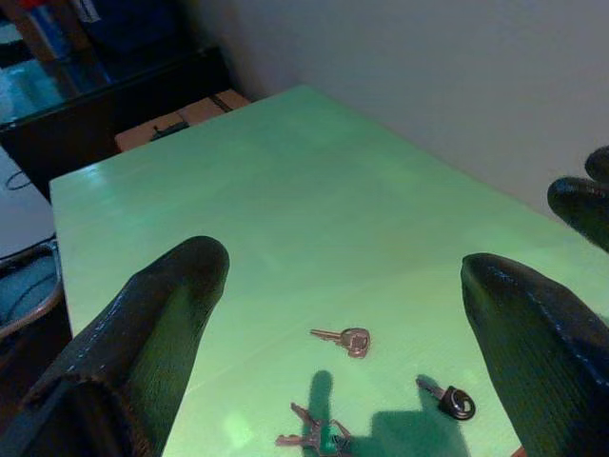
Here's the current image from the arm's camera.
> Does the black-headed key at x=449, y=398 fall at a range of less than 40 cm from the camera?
yes
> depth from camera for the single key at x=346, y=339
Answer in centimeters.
33.4
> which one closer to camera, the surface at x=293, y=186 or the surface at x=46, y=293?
surface at x=293, y=186
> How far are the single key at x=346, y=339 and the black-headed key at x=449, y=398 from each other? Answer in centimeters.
9.1
